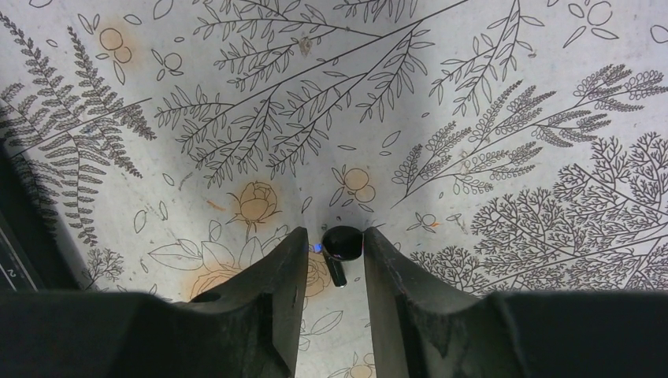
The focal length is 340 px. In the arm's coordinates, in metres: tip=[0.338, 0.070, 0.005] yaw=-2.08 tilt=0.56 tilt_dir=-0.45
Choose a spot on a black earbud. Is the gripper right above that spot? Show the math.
Black earbud: pixel (342, 238)
Going straight down, the gripper lands at: (335, 234)
Error right in the image ≈ 0.003 m
Error up in the image ≈ -0.001 m
Image right, in the arm's axes = (cos(yaw), sin(yaw)) = (cos(-2.08), sin(-2.08)) = (-0.487, -0.873)
Image up, in the arm's axes = (-sin(yaw), cos(yaw)) = (0.873, -0.487)
Move = error right * image right + error up * image up = 0.003 * (-0.487, -0.873) + (-0.001) * (0.873, -0.487) = (-0.002, -0.002) m
New position = tip + move = (0.338, 0.070) + (-0.002, -0.002) = (0.336, 0.068) m
Distance to move = sqrt((-0.002)^2 + (-0.002)^2) = 0.003 m
Lined up (within 0.02 m)? 0.003 < 0.02, so yes
